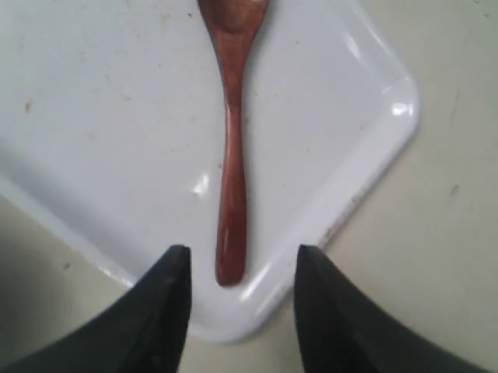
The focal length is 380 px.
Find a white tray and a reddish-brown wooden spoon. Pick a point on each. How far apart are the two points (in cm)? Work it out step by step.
White tray: at (94, 148), depth ≈ 17.3 cm
Reddish-brown wooden spoon: at (232, 163), depth ≈ 19.0 cm
Offset in the image plane ≈ 6.2 cm
Depth offset = 19.0 - 17.3 = 1.7 cm
Total distance = sqrt(offset in the image plane^2 + depth offset^2) = sqrt(6.2^2 + 1.7^2) = 6.4 cm
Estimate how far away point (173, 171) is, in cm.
18.6
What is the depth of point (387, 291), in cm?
23.6
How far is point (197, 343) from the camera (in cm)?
19.5
